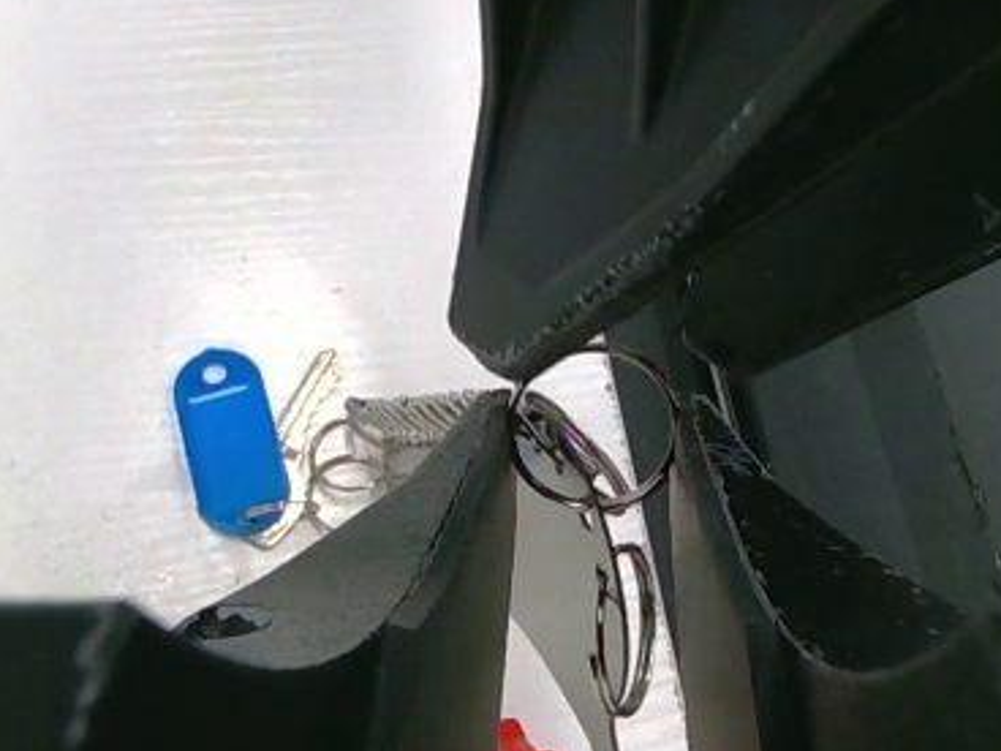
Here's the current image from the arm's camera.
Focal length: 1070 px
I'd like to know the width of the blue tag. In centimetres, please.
2.2 cm.
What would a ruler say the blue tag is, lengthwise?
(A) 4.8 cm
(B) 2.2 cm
(A)
